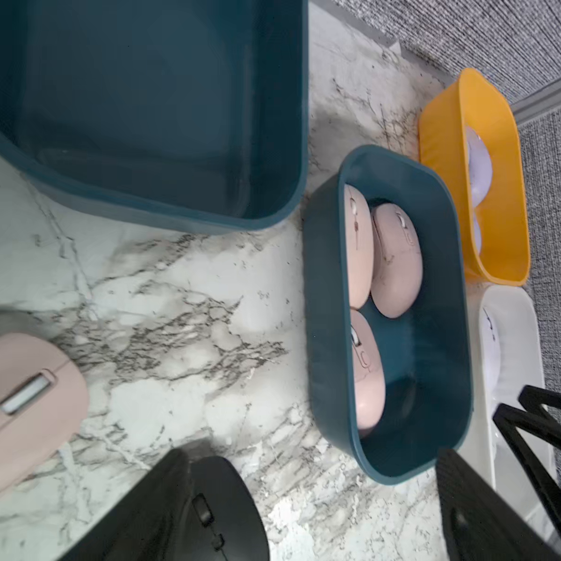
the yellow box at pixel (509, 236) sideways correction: 277 millimetres to the right
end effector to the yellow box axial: 345 millimetres
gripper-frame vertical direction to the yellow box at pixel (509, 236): down
